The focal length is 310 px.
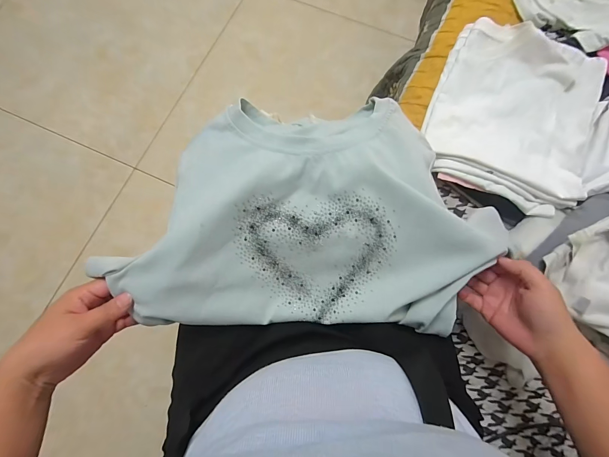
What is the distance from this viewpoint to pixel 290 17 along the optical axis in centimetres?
110.5

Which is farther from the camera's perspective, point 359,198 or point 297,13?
point 297,13

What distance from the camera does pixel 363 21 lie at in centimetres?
110.7

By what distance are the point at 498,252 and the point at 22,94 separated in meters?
1.409

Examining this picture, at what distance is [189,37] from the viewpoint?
1.075m

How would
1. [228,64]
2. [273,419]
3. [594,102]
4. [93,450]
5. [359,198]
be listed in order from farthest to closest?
[228,64] > [93,450] > [594,102] > [359,198] > [273,419]

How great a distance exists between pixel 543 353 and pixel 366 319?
18.2cm

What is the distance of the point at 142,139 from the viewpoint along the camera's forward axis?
0.976m

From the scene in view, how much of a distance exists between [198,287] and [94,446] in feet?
2.469

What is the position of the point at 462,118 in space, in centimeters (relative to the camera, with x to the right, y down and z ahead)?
(25.7, -17.9, 50.2)

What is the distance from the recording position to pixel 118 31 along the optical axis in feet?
3.532

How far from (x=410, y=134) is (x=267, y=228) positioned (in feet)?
0.738

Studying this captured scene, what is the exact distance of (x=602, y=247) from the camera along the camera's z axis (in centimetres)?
37.2

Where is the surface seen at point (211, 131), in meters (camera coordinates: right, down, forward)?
(-0.119, -0.124, 0.393)

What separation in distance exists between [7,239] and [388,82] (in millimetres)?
1183

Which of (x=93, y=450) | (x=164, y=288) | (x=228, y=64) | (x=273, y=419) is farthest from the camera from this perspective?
(x=228, y=64)

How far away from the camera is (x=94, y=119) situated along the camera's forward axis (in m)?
1.008

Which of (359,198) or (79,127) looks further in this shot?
(79,127)

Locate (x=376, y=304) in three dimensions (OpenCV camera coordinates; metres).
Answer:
(0.082, 0.088, 0.355)

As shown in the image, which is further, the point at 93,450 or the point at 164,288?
the point at 93,450

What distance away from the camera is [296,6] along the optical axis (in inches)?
43.94

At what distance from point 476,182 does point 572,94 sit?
251 millimetres

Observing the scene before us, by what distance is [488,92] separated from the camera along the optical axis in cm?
52.7
